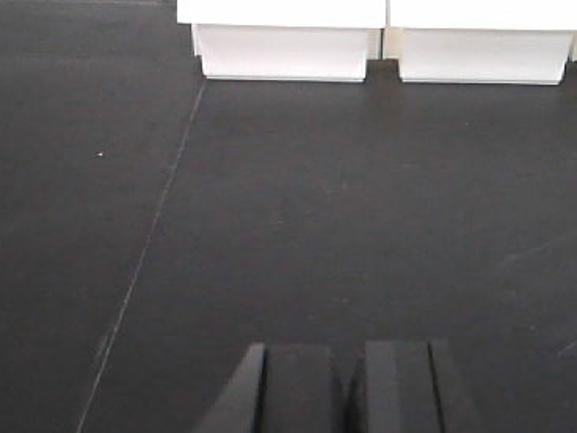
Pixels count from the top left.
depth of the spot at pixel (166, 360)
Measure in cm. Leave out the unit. 35.1
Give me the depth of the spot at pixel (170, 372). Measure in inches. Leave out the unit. 13.5
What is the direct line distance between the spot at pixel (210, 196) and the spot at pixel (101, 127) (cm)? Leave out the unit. 12.7
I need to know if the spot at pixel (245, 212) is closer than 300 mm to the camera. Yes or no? No.
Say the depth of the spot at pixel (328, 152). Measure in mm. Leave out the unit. 516
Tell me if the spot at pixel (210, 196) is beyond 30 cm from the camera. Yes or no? Yes.
